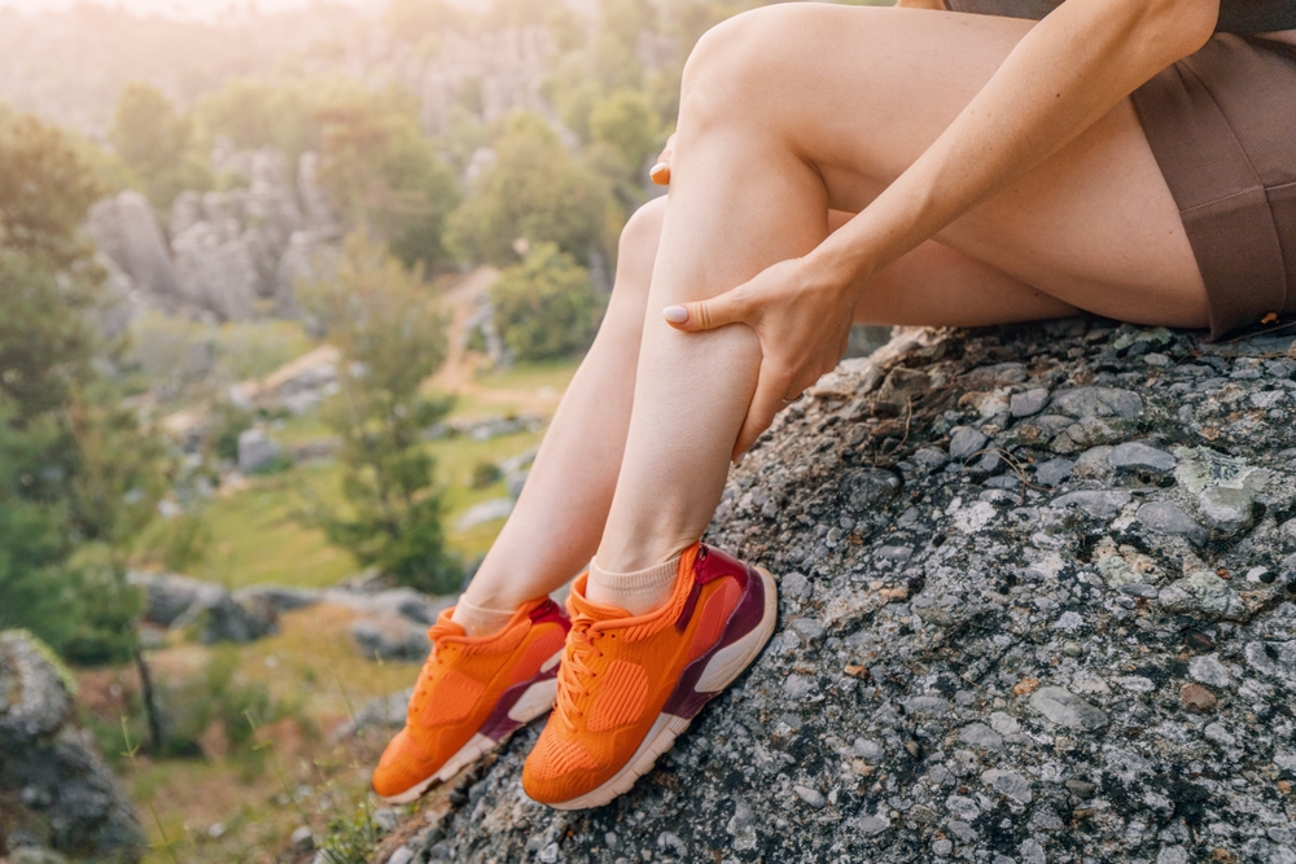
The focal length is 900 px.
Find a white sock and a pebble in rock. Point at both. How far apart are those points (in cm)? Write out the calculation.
White sock: pixel (633, 587), depth ≈ 83.8 cm
Pebble in rock: pixel (1067, 709), depth ≈ 75.8 cm
Gap in the image plane ≈ 37.8 cm
Depth gap = 83.8 − 75.8 = 8.0 cm
Straight-line distance = √(gap in the image plane² + depth gap²) = √(37.8² + 8.0²) = 38.6 cm
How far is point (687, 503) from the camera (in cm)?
83.3
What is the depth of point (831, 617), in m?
0.918
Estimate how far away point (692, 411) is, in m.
0.817
